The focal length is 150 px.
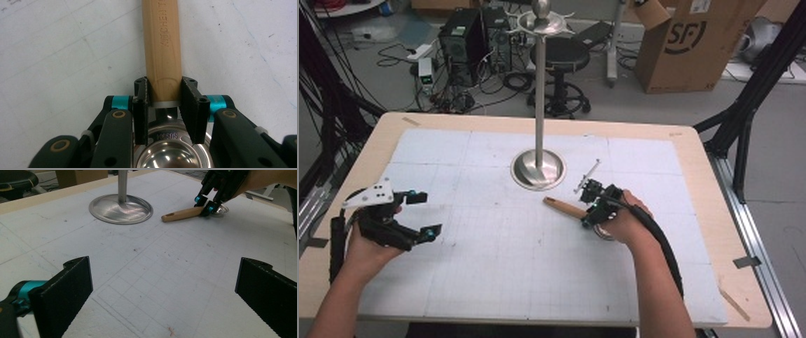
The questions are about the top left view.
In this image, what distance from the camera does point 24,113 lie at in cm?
10.7

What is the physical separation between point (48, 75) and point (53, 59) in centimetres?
1.2

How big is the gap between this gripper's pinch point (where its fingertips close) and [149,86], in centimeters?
2.5

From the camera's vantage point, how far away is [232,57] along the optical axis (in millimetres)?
111

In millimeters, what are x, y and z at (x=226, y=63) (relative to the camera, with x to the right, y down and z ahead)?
(57, -15, 111)

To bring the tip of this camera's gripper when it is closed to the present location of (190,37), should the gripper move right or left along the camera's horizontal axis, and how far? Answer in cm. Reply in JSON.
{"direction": "right", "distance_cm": 2.2}

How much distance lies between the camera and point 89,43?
109 millimetres

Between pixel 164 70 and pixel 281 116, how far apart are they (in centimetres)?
9.9

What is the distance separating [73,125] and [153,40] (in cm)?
8.3

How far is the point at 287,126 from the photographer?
0.112 m

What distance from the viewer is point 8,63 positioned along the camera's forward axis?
106mm

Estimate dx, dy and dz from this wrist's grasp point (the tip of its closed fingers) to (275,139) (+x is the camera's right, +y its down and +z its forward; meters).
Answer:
(0.086, 0.035, 0.000)

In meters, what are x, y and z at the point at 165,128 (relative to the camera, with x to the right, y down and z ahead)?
(0.010, 0.025, 0.086)

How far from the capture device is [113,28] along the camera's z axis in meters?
0.109

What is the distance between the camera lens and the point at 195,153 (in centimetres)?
8.4

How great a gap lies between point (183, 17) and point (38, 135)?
13.4 centimetres

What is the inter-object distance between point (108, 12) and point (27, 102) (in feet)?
0.282

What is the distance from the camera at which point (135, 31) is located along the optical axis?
0.359 feet

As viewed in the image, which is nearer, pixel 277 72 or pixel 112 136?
pixel 112 136

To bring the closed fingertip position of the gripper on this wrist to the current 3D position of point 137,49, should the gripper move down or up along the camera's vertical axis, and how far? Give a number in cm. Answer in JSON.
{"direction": "up", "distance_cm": 3.1}

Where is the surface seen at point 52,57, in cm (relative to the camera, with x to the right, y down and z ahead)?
(-6.8, -1.9, 10.8)

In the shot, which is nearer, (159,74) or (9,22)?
(159,74)

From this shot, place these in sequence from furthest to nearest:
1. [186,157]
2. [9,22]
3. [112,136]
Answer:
[9,22] > [186,157] > [112,136]

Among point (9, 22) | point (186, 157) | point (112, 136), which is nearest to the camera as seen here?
point (112, 136)

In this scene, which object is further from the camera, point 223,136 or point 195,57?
point 195,57

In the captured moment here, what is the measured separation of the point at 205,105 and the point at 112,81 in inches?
2.64

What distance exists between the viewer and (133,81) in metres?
0.110
